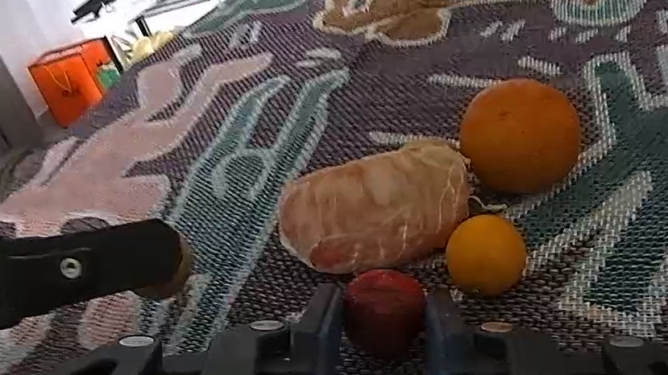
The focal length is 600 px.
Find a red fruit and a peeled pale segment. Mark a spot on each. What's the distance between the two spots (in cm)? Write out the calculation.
Red fruit: pixel (381, 301), depth: about 12.9 cm
Peeled pale segment: pixel (381, 210), depth: about 19.6 cm
Offset in the image plane: about 1.4 cm
Depth offset = 19.6 - 12.9 = 6.7 cm
Straight-line distance = sqrt(offset in the image plane^2 + depth offset^2) = sqrt(1.4^2 + 6.7^2) = 6.8 cm
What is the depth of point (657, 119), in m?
0.218
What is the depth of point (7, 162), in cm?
247.5
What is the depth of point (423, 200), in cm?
19.4
